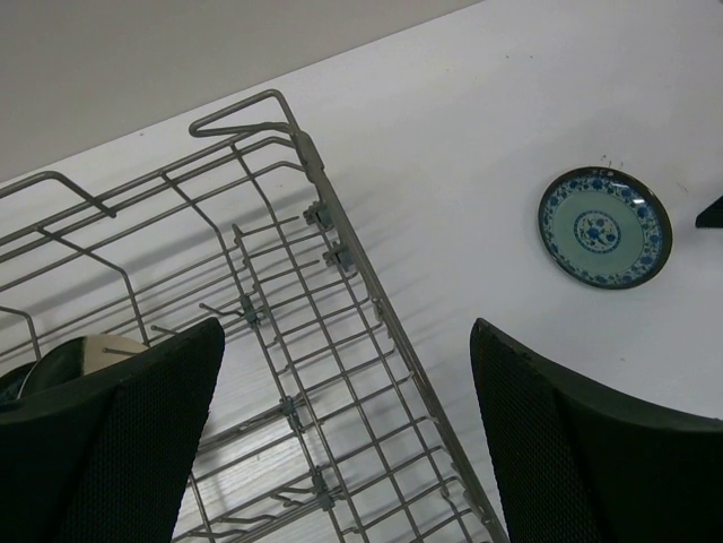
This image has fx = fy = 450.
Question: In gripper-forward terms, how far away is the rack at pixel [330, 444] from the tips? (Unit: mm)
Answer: 70 millimeters

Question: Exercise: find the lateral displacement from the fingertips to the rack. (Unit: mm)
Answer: 26 millimeters to the left

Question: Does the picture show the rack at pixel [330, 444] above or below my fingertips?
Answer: below

